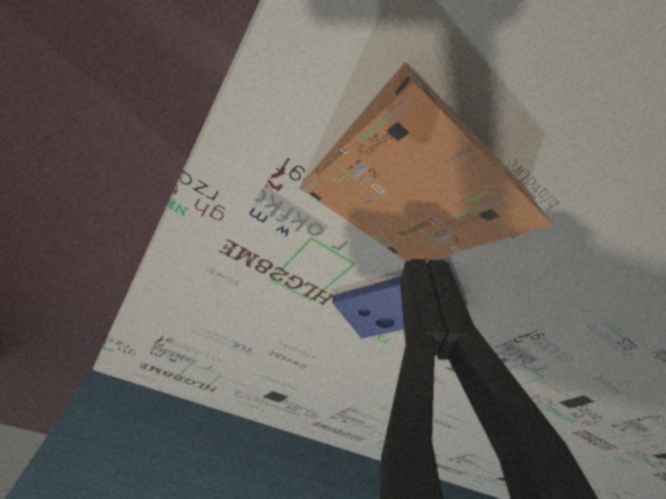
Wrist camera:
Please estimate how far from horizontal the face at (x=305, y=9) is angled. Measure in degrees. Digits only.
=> 0
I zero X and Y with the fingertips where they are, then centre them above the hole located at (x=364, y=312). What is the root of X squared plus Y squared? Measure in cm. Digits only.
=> 12
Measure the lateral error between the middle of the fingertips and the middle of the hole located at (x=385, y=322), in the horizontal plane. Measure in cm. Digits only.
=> 13
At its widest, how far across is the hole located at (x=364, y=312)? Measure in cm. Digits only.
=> 1
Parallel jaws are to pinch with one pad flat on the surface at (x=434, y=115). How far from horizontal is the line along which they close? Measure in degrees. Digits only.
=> 69
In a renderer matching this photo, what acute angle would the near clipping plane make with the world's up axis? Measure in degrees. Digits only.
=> 47
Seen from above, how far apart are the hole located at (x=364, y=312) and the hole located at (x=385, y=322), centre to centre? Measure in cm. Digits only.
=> 2
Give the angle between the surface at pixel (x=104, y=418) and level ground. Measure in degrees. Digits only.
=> 90
